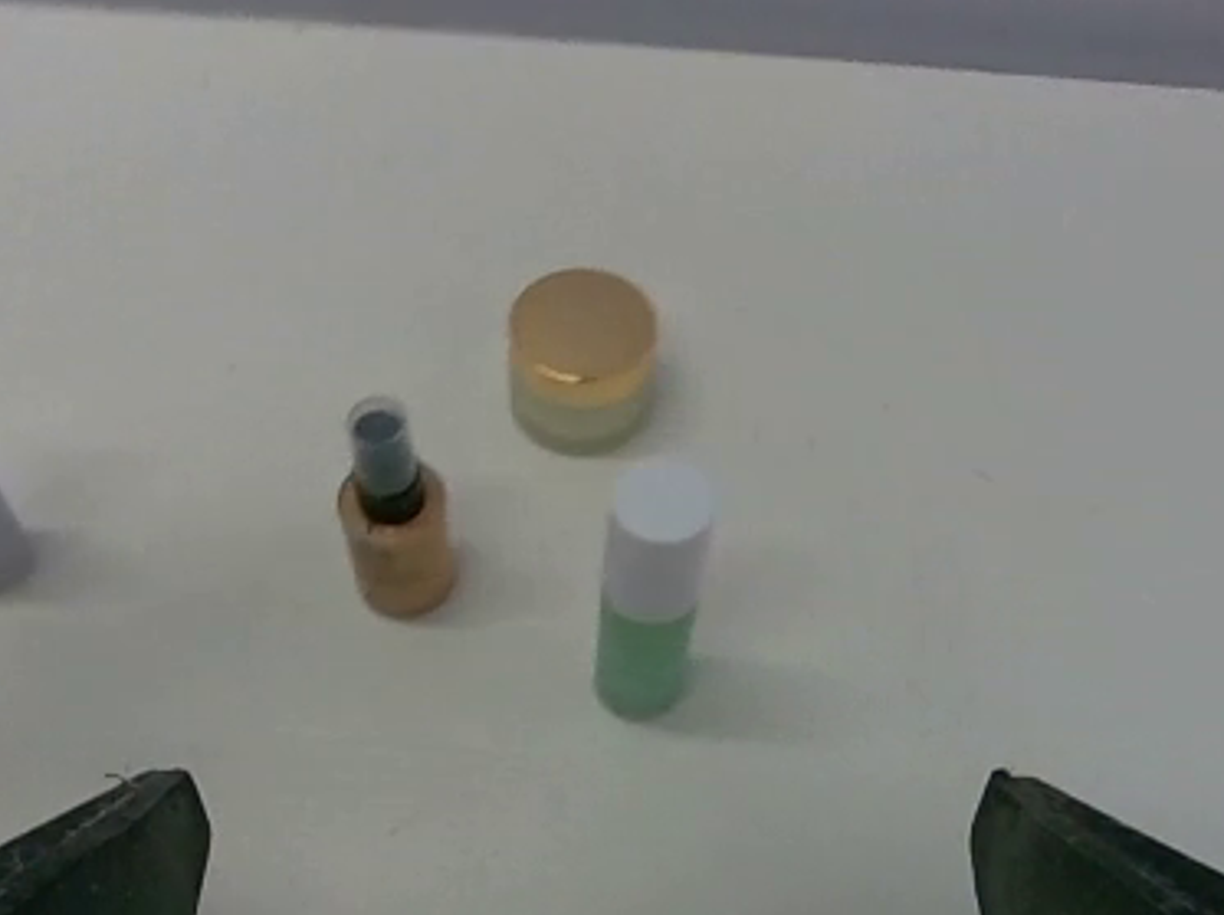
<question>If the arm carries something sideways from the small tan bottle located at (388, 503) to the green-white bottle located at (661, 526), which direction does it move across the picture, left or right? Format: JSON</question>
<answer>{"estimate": "right"}</answer>
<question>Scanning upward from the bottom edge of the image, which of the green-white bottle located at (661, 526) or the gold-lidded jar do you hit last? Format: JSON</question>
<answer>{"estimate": "the gold-lidded jar"}</answer>
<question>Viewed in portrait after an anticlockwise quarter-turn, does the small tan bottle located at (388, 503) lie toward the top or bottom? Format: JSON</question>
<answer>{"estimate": "bottom"}</answer>
